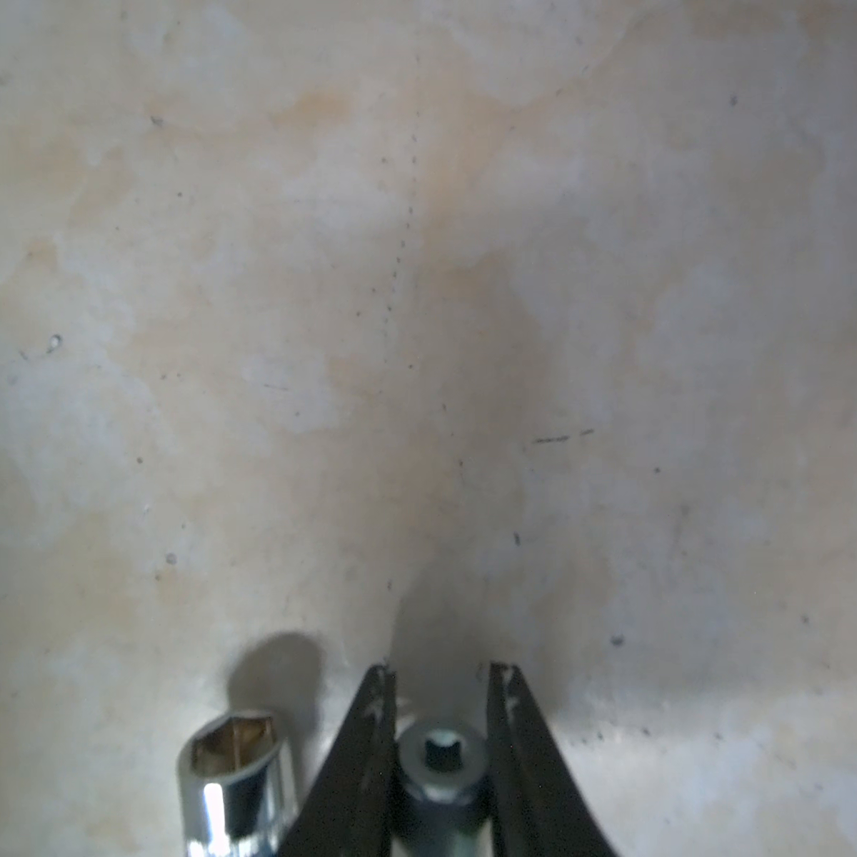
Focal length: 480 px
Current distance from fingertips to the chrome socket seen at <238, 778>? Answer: 36 millimeters
